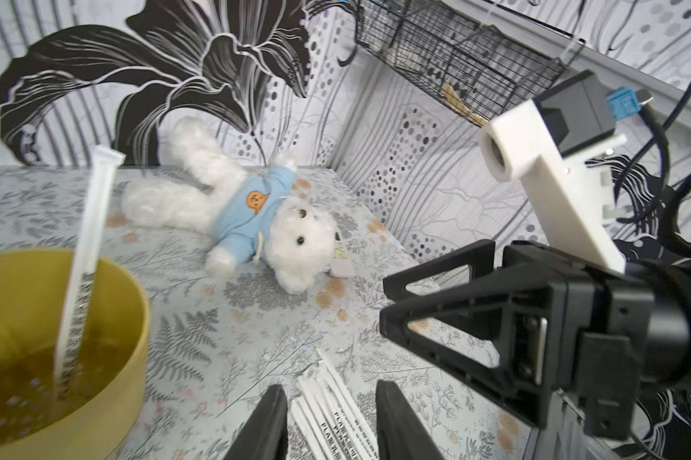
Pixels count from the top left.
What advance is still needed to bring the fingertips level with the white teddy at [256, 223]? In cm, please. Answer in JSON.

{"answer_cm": 31.0}

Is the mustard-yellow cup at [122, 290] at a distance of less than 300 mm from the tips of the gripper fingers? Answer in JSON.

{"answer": true}

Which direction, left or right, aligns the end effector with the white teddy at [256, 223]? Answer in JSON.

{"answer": "left"}

